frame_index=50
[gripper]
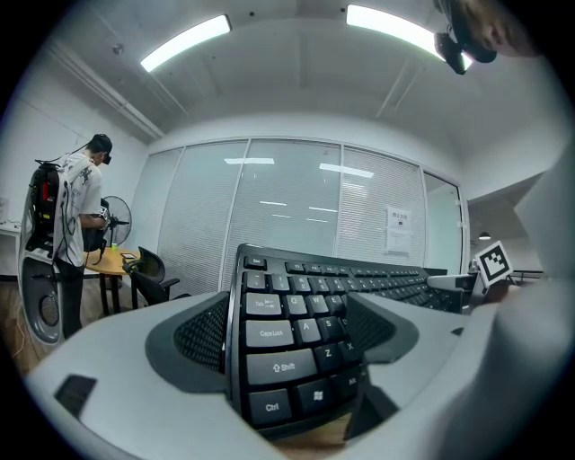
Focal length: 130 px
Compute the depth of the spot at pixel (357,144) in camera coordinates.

1.29 meters

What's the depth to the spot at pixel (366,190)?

1.24 meters

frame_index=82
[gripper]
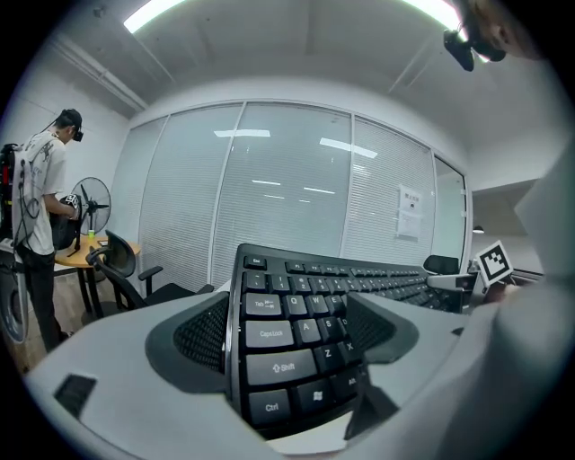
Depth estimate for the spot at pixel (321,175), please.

1.04 meters

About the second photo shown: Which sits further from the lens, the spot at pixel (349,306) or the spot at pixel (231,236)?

the spot at pixel (231,236)

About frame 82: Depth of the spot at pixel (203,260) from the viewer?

1.05 meters

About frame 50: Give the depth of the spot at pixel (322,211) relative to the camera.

1.26 meters

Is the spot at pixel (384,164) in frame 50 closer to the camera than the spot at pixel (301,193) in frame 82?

nope

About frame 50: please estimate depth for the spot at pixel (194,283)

1.26 meters

